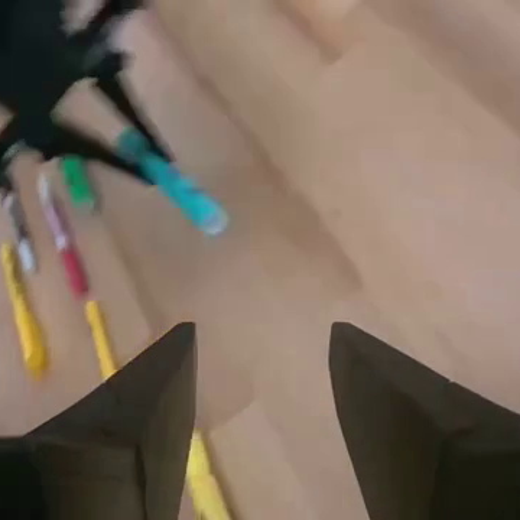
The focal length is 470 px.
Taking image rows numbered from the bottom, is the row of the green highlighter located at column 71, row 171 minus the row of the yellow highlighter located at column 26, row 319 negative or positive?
Positive.

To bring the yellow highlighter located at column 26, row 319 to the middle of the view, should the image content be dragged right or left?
Right.

